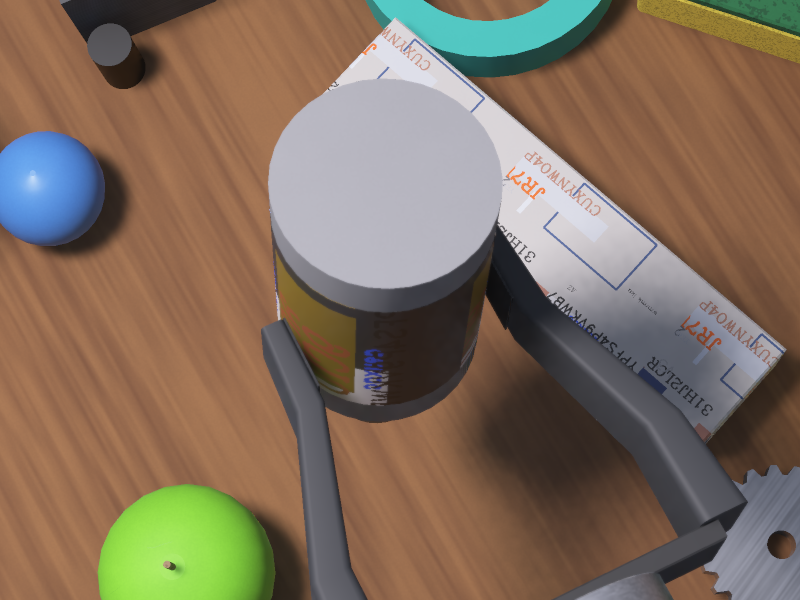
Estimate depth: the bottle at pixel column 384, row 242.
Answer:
19.2 inches from the camera.
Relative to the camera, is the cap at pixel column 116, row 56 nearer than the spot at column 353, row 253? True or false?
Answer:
false
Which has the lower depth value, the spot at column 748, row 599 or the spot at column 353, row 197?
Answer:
The spot at column 353, row 197.
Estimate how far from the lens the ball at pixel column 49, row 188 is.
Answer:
27.8 inches, roughly.
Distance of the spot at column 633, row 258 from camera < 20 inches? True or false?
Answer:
false
